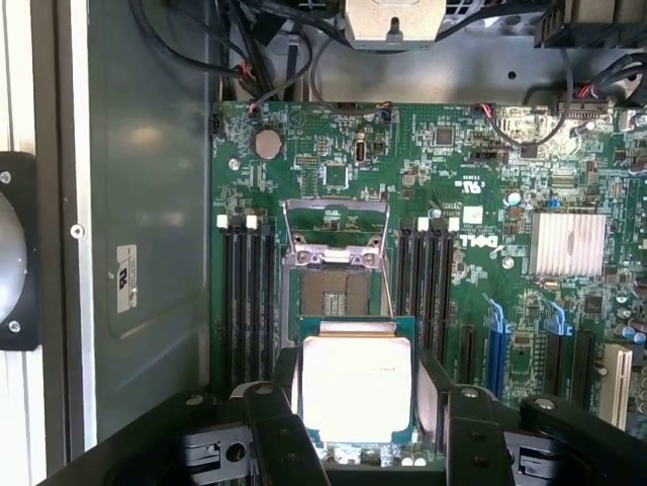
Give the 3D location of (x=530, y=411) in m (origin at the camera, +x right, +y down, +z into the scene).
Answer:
(0.052, 0.041, 0.098)

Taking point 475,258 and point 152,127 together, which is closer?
point 152,127

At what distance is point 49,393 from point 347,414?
106 millimetres

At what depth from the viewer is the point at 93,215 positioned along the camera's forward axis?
0.457 feet

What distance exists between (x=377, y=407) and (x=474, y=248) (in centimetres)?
17.4

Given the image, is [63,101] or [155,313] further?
[155,313]

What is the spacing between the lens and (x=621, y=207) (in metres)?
0.269

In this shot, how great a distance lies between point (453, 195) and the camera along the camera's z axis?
27.5 centimetres

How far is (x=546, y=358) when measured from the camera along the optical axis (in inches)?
11.04

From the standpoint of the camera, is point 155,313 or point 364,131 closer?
point 155,313

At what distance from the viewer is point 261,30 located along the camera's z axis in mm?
276

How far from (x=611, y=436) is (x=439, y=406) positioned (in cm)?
4.0

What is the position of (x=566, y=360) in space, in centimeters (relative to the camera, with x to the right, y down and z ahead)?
(17.3, 8.0, 27.9)

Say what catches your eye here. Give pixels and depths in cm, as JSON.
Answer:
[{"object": "cpu cover", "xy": [334, 226], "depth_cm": 28.2}]

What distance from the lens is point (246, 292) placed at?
288 millimetres

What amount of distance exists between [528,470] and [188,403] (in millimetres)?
85

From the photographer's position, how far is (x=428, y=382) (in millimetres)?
124

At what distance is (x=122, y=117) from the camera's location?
172 mm
